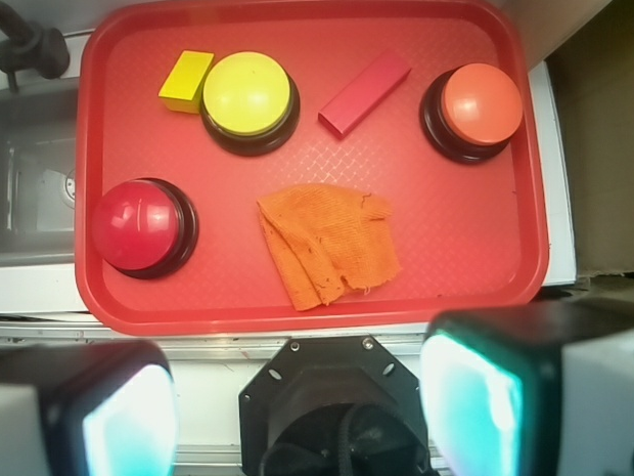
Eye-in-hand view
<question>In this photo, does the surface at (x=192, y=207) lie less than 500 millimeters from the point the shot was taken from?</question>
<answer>Yes</answer>
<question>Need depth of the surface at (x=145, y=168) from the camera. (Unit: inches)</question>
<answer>11.5</answer>
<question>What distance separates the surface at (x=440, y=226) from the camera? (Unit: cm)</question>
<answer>29.9</answer>
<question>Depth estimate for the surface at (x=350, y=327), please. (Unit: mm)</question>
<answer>282</answer>
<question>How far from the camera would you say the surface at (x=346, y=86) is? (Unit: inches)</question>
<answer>11.9</answer>
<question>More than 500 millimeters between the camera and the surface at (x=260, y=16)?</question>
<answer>No</answer>
